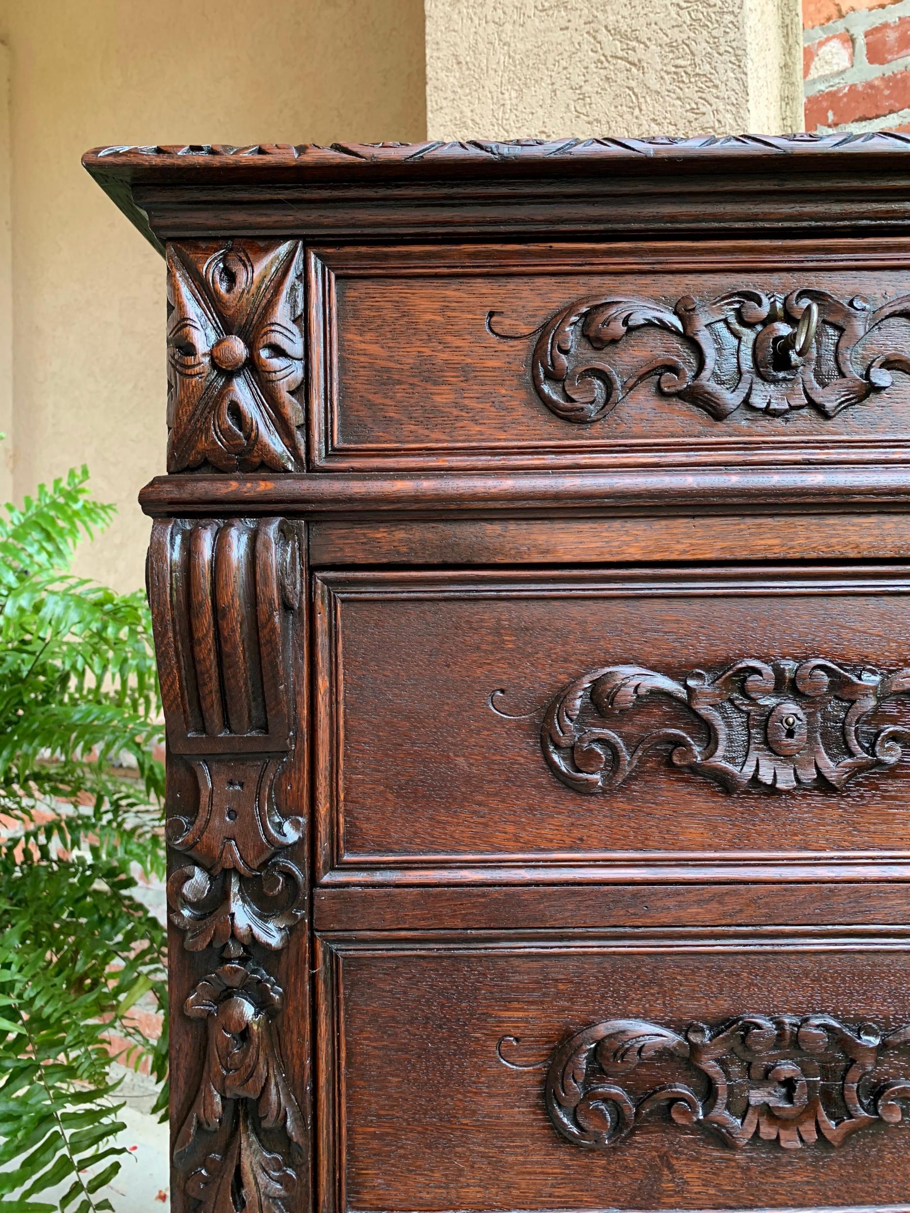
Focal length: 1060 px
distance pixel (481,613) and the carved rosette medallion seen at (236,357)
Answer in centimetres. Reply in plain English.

20.7 cm

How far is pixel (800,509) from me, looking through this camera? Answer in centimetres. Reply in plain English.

It's about 62.4 cm away.

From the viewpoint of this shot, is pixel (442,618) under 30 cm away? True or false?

false

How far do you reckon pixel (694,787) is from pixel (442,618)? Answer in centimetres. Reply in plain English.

The distance is about 18.0 cm.

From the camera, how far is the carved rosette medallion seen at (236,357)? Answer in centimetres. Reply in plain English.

Maybe 61.4 cm.

